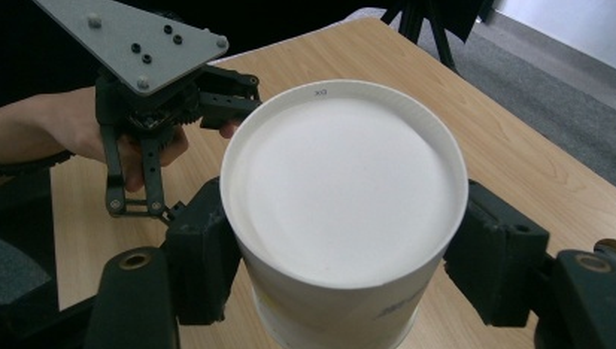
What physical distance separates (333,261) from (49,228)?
1.858 feet

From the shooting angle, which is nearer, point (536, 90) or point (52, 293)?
point (52, 293)

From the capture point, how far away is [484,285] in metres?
0.07

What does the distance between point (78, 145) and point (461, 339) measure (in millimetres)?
355

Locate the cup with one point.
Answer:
(345,221)

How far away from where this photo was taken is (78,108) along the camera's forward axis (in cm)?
24.3

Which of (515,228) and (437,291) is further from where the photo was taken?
(437,291)

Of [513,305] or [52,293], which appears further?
[52,293]

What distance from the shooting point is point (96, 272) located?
13.38 inches

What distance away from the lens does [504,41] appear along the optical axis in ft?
5.43

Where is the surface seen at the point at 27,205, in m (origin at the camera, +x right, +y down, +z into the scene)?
(-0.369, 0.040, 0.425)

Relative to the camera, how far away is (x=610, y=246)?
0.34 m

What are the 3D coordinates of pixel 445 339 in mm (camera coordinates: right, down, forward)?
(124, 149, 289)

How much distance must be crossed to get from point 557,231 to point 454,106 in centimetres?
21.4

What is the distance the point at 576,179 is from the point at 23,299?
719 mm

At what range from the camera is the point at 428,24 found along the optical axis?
72.32 inches

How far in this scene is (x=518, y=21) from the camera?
63.21 inches

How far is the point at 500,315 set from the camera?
0.07 meters
